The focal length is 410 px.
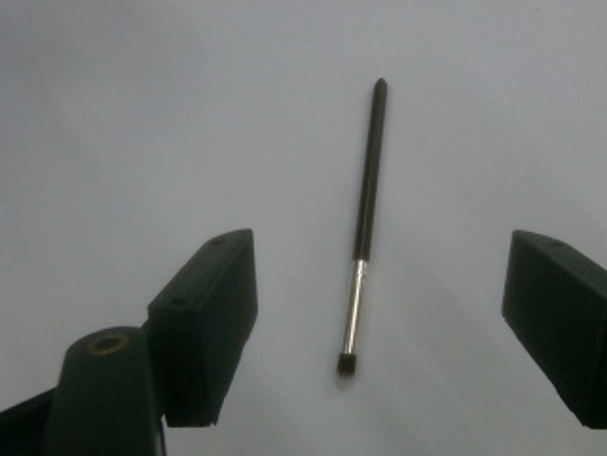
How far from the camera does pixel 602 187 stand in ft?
0.641

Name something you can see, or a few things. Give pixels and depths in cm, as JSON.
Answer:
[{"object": "brush", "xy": [365, 221], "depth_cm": 19.4}]

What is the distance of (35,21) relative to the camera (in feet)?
0.830

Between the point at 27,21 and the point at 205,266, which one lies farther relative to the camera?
the point at 27,21

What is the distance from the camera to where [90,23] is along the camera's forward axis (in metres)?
0.251

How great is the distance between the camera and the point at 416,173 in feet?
0.672

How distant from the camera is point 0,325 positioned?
0.193 meters

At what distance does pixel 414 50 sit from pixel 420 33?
13mm

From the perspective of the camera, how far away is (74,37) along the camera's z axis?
24.8cm

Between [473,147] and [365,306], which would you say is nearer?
[365,306]

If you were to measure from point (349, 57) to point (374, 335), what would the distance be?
15.3 cm

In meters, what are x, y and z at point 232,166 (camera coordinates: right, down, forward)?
(-0.035, -0.031, 0.213)

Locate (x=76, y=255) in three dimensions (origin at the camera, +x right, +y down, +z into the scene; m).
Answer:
(-0.105, 0.013, 0.202)

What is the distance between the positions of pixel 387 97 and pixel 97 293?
17.3 centimetres

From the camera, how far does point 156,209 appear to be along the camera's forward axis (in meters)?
0.208

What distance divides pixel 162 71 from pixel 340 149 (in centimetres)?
11.0

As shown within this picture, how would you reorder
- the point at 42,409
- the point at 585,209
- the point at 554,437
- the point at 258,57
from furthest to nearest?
the point at 258,57 > the point at 585,209 > the point at 554,437 > the point at 42,409

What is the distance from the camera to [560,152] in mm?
203
